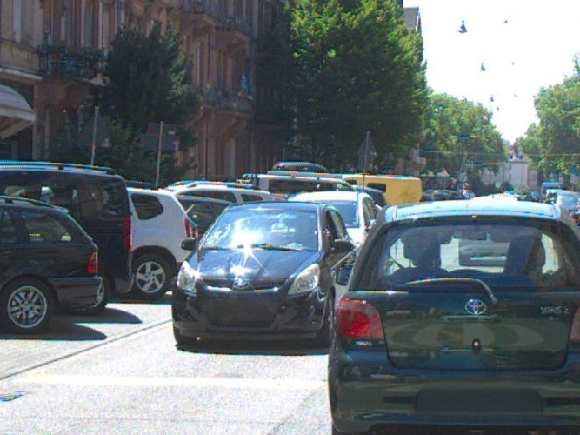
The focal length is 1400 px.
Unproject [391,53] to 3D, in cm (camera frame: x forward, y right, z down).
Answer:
(7267, 524, -809)

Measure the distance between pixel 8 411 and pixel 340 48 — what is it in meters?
62.0

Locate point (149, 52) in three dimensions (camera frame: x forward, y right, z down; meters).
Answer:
(44.91, -4.53, -5.03)

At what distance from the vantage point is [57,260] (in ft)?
52.2

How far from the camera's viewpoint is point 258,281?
1485cm

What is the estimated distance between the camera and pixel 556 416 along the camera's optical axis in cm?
721

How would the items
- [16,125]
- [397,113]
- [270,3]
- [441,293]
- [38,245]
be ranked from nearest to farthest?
1. [441,293]
2. [38,245]
3. [16,125]
4. [397,113]
5. [270,3]

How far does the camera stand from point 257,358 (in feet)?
45.4

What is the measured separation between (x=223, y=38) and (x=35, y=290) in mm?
47998

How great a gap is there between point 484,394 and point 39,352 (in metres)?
7.82

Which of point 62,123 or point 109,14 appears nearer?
point 62,123

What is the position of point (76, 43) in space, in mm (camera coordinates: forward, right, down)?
(45305, -6919, -5406)

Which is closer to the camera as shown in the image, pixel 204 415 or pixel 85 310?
pixel 204 415

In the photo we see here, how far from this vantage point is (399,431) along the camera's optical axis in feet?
23.7

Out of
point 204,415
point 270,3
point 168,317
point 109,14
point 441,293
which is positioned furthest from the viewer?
point 270,3

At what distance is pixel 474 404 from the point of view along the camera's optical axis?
7.24 m

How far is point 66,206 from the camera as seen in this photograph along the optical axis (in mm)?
16407

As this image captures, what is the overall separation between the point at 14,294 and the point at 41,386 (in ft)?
13.1

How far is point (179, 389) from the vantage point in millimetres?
11669

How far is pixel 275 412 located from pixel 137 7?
42.7 meters

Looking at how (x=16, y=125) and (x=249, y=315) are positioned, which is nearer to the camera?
(x=249, y=315)

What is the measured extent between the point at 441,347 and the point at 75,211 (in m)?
9.50

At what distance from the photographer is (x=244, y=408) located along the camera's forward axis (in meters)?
10.6
